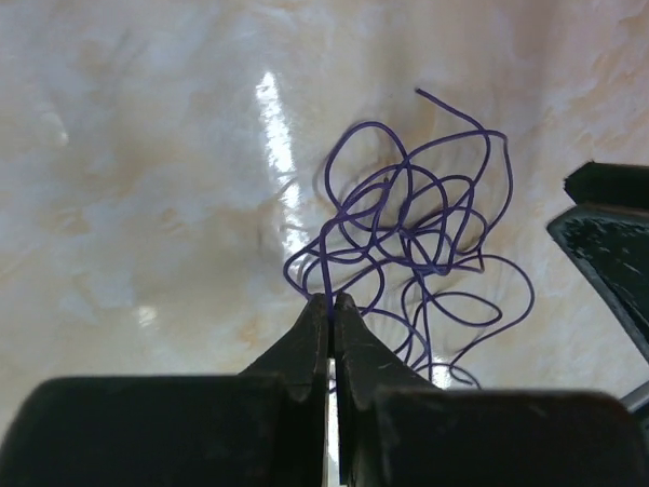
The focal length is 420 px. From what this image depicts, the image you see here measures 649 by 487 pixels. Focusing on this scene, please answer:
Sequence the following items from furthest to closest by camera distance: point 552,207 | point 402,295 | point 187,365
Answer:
point 552,207 → point 402,295 → point 187,365

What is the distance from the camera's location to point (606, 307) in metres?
0.297

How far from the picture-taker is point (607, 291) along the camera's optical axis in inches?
4.93

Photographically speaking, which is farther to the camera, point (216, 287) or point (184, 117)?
point (216, 287)

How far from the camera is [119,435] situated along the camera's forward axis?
0.103ft

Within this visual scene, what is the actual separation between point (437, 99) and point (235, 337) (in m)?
0.128

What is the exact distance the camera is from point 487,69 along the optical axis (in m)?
0.181

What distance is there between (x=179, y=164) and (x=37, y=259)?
0.053 metres

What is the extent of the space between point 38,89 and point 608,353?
0.389 metres

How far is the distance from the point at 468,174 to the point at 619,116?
0.110 metres

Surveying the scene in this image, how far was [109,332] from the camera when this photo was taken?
148 millimetres

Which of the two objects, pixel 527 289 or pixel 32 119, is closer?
pixel 32 119

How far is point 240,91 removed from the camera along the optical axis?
0.140 meters

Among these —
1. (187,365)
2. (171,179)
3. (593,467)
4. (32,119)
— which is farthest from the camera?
(187,365)

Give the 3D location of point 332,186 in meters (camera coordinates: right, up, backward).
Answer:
(0.003, 0.023, -0.167)

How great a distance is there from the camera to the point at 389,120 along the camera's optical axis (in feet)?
0.554

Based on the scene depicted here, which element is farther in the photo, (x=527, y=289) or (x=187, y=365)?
(x=527, y=289)

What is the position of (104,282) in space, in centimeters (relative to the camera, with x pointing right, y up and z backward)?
(-7.4, -1.3, -14.2)

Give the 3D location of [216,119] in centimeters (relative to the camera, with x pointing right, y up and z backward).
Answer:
(-3.6, 4.1, -14.0)

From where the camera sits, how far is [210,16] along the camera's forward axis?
0.129 meters

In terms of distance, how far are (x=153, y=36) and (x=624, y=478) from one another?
143 mm

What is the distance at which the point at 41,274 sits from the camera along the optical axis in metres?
0.133
